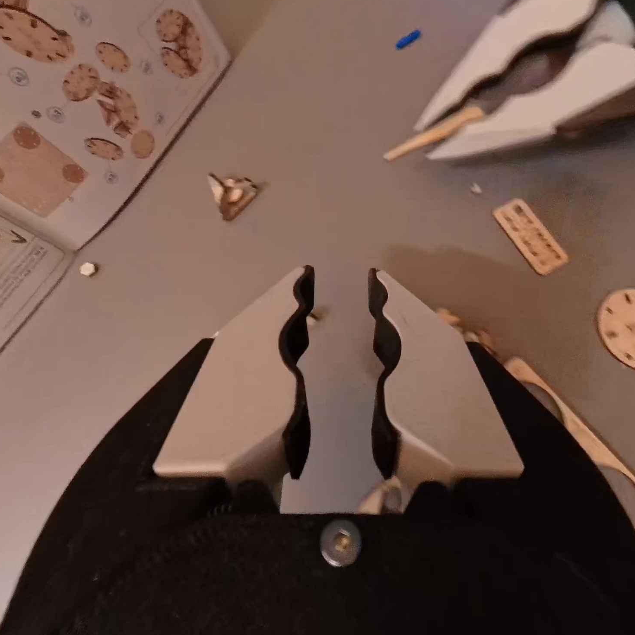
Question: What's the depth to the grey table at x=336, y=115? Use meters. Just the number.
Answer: 0.256

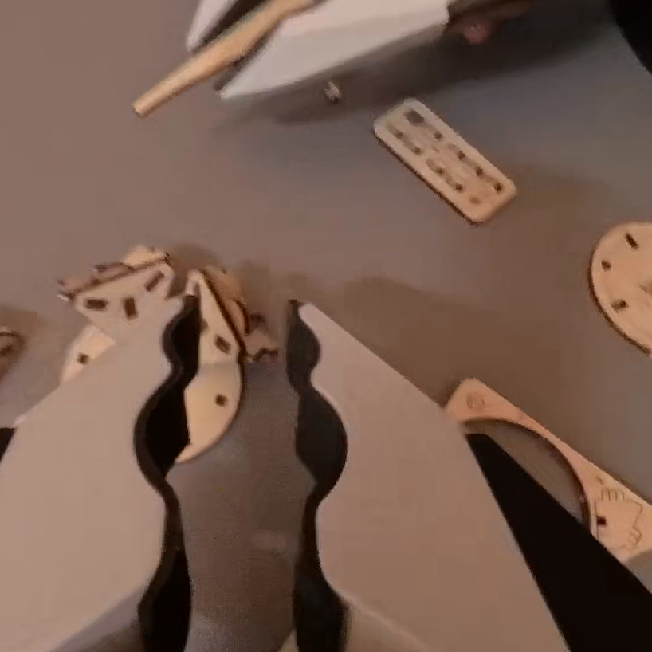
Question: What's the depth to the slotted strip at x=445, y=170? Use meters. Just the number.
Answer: 0.245

